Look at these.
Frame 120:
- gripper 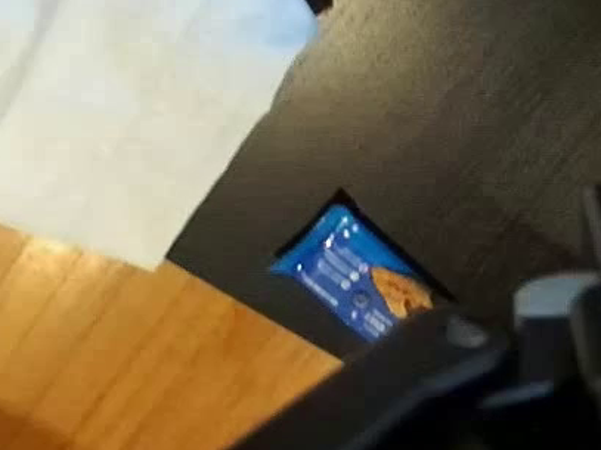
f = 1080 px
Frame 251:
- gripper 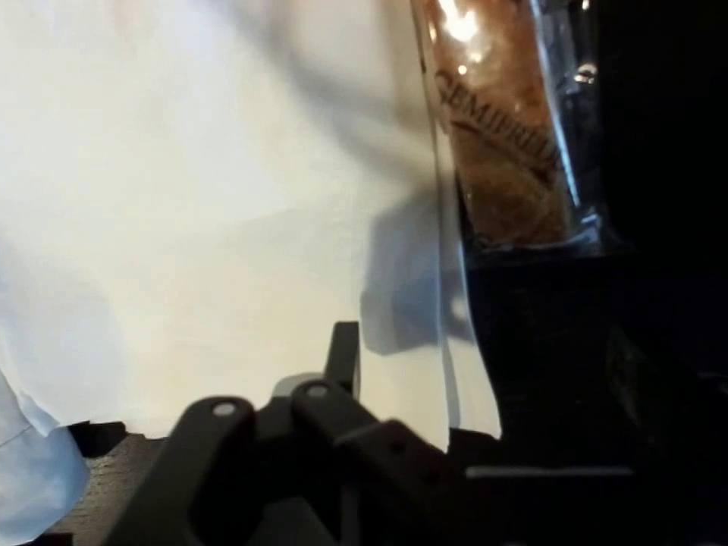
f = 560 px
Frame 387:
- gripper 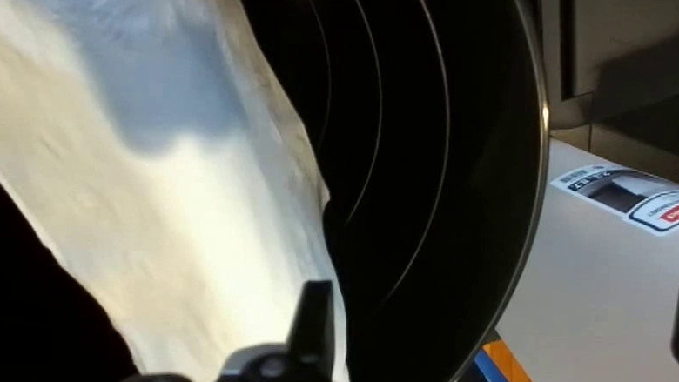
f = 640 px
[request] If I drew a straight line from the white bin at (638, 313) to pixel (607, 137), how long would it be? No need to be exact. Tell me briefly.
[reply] Around 11 in.
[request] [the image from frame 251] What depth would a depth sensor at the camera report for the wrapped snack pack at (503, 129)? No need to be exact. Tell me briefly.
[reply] 5 in or so.
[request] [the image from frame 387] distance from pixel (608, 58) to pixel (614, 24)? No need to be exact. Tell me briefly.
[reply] My estimate is 1 in.
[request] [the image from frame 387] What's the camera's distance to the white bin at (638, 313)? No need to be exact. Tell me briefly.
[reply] Approximately 13 in.
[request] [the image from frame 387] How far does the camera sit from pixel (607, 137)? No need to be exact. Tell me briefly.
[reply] It's roughly 23 in from the lens.
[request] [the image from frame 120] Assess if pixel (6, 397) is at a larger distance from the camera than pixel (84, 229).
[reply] yes
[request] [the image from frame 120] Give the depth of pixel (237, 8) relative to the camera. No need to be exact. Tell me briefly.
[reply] Its depth is about 18 in.
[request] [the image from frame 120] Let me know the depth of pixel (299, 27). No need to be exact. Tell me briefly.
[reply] Close to 18 in.
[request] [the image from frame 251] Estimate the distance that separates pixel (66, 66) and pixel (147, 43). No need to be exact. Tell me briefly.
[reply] approx 1 in
